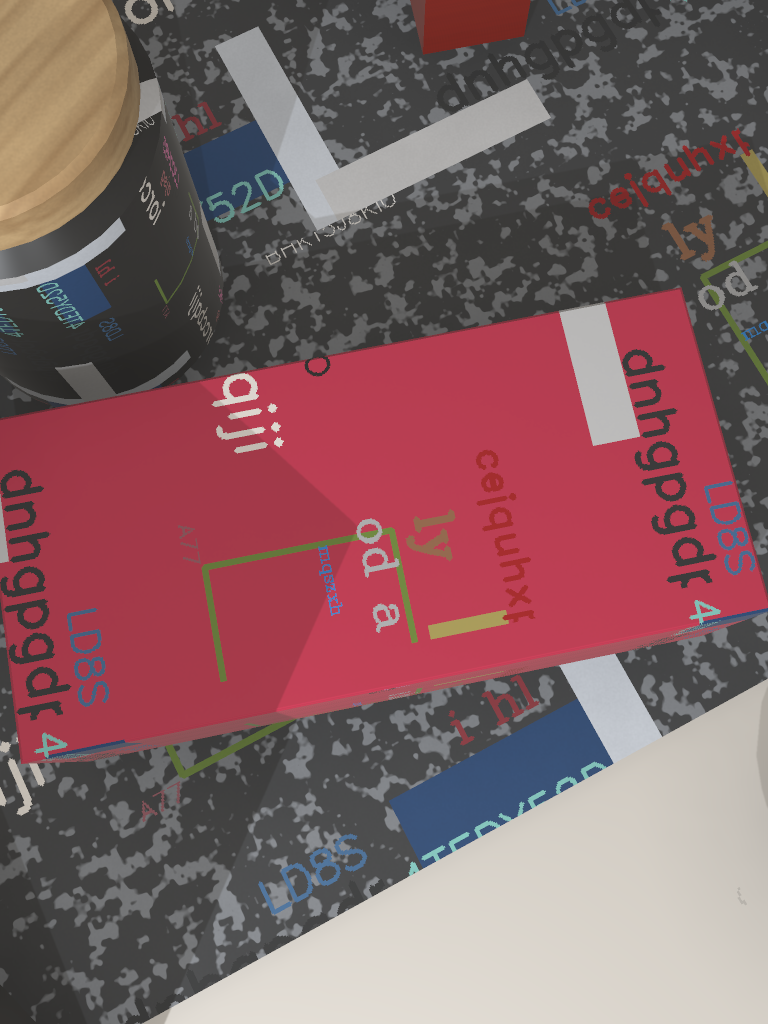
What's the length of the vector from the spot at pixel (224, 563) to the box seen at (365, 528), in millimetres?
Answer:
35 millimeters
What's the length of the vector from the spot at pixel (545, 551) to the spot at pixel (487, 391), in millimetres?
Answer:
43 millimeters
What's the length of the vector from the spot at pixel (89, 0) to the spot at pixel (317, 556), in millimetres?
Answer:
133 millimeters
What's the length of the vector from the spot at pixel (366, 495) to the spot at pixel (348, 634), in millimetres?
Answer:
35 millimeters
